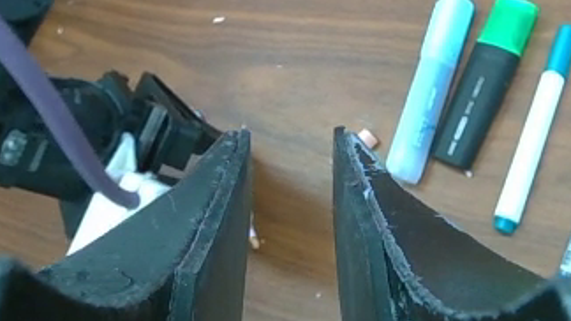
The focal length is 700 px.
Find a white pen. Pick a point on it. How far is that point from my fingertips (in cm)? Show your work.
Where the fingertips would meet: at (287, 147), depth: about 14.9 cm
White pen: at (540, 115), depth: about 38.2 cm
Ahead = object depth - fingertip depth = 38.2 - 14.9 = 23.3 cm
Right of the fingertips: about 13.7 cm
Down from the fingertips: about 1.1 cm
Distance = sqrt(ahead^2 + right^2 + down^2) = sqrt(23.3^2 + 13.7^2 + 1.1^2) = 27.1 cm
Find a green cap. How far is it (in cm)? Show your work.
Position in the image: (513, 16)
Edge pixels: (489, 16), (530, 32)
Apparent size = sqrt((530 - 489)^2 + (32 - 16)^2) = 44 px
Physical size: about 2.5 cm
Distance = focal length * physical size / apparent size = 700 * 2.5 / 44 = 39.8 cm
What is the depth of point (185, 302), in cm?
7.4
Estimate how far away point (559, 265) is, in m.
0.358
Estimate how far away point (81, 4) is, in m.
0.572
